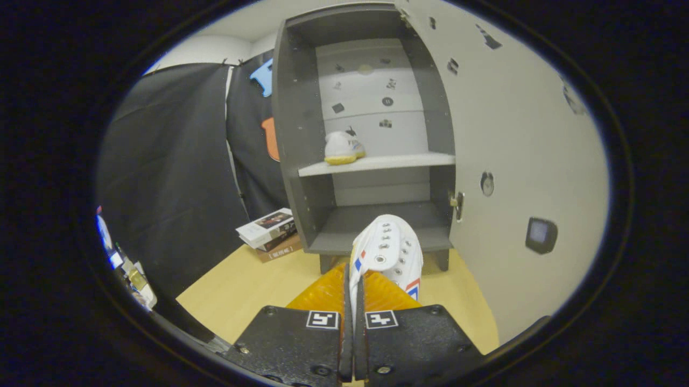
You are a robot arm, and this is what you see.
Between the open cabinet at [301, 160] and the point at [268, 255], the object deeper in the scene is the point at [268, 255].
The point at [247, 183] is at a depth of 93 cm.
The point at [304, 148] sits 42 cm from the camera.
Of the point at [369, 174] and the point at [239, 181], the one in front from the camera's view is the point at [369, 174].
Looking through the camera, the point at [470, 239] is about 23 cm away.
The distance between the camera and the point at [349, 147] comes out to 33 cm.
